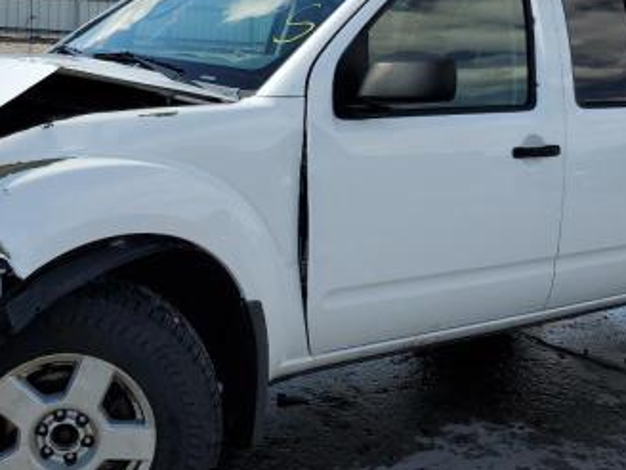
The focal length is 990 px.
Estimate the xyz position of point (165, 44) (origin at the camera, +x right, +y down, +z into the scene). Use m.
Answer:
(-0.55, -0.71, 3.66)

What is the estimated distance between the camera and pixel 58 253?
2.54 m

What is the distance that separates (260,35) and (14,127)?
87 cm

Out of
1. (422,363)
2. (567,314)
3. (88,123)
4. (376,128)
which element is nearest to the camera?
(88,123)

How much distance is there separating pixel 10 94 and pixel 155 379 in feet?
2.97

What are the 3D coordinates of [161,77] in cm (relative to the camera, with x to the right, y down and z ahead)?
(-50, -52, 321)

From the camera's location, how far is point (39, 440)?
2674 millimetres

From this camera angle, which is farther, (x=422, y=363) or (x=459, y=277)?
(x=422, y=363)

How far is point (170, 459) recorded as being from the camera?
9.28ft

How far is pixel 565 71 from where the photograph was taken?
3.76m

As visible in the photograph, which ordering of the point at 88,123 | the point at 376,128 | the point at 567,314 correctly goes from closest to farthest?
the point at 88,123 < the point at 376,128 < the point at 567,314

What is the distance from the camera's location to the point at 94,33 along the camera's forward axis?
13.4ft

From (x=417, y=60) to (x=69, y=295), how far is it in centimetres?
127

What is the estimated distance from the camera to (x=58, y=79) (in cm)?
322

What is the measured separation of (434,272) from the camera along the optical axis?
3.42 meters

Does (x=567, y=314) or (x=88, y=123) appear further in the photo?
(x=567, y=314)

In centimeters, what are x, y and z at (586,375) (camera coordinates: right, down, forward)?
(133, 68, 488)

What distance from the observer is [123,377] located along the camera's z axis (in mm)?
2724

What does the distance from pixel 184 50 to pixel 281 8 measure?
40 centimetres

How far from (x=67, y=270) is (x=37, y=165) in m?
0.28

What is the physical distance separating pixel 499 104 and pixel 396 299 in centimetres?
83

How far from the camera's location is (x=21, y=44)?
1129 inches
